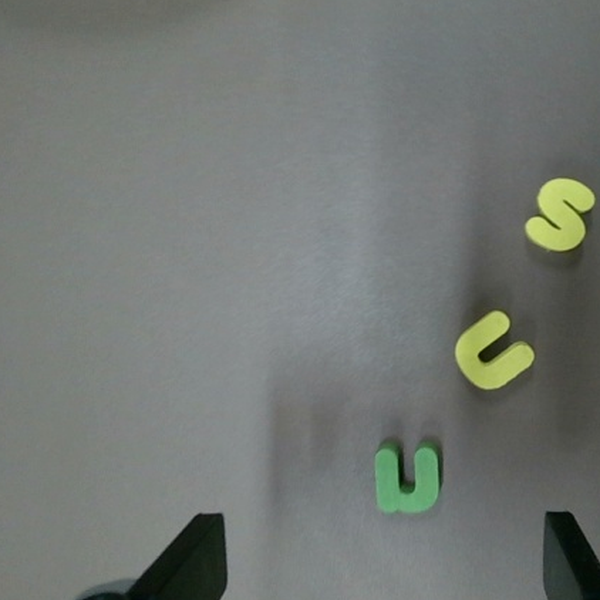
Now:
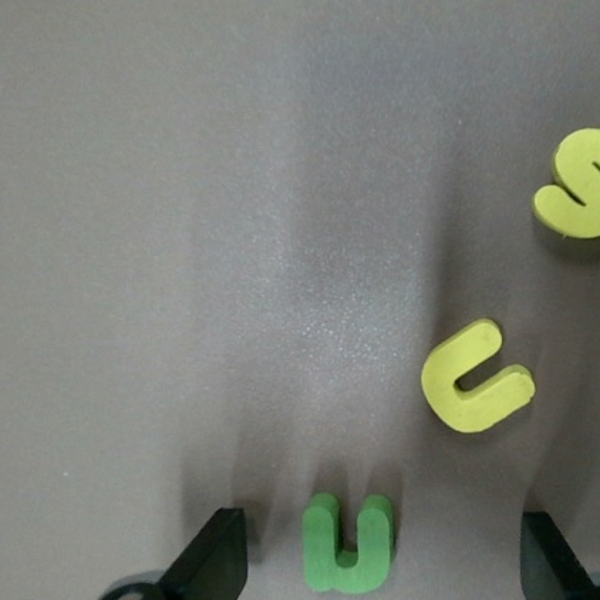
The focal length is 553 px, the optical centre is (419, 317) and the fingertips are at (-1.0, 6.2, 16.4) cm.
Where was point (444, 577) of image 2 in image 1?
[479, 500]
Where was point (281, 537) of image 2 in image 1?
[359, 472]
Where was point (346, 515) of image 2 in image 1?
[404, 456]
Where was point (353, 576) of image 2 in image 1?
[412, 500]
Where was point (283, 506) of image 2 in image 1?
[360, 449]
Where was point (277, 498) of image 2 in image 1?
[355, 443]
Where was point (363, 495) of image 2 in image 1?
[417, 440]
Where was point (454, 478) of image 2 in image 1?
[482, 424]
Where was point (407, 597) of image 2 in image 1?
[452, 516]
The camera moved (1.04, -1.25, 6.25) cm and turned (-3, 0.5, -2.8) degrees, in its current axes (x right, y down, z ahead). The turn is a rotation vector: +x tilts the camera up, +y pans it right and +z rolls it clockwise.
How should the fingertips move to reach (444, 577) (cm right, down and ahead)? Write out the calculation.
In image 1: (479, 500)
Lens distortion: small
Without the rotation = (479, 500) rotated by (3, -0.5, 2.8) degrees = (465, 471)
Disparity in y = 471 - 577 = -106 px
Pixels from centre = 471 - 317 = 154 px
Depth = (focal length · move down - pixels from centre · move ahead) / disparity = (553 · (-1.25) - 154 · 6.25) / (-106) = (-691.25 - 962.5) / (-106) = -1653.75 / (-106) = 15.6 cm
Right of the camera = (x - centre x) · depth / focal length = (444 - 419) · 15.6 / 553 = 0.7 cm
Down from the camera = (y - centre y) · depth / focal length = (577 - 317) · 15.6 / 553 = 7.3 cm
Offset = (right, down, depth) - fingertips = (0.7, 7.3, 15.6) - (-1.0, 6.2, 16.4) = (1.7, 1.1, -0.8) cm
Between the fingers? maybe
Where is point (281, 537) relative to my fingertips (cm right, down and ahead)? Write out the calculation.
In image 1: (359, 472)
Lens distortion: small
Without the rotation = (359, 472) rotated by (3, -0.5, 2.8) degrees = (348, 438)
Disparity in y = 438 - 537 = -99 px
Pixels from centre = 438 - 317 = 121 px
Depth = (focal length · move down - pixels from centre · move ahead) / disparity = (553 · (-1.25) - 121 · 6.25) / (-99) = (-691.25 - 756.25) / (-99) = -1447.5 / (-99) = 14.6 cm
Right of the camera = (x - centre x) · depth / focal length = (281 - 419) · 14.6 / 553 = -3.6 cm
Down from the camera = (y - centre y) · depth / focal length = (537 - 317) · 14.6 / 553 = 5.8 cm
Offset = (right, down, depth) - fingertips = (-3.6, 5.8, 14.6) - (-1.0, 6.2, 16.4) = (-2.6, -0.4, -1.8) cm
Between the fingers? maybe
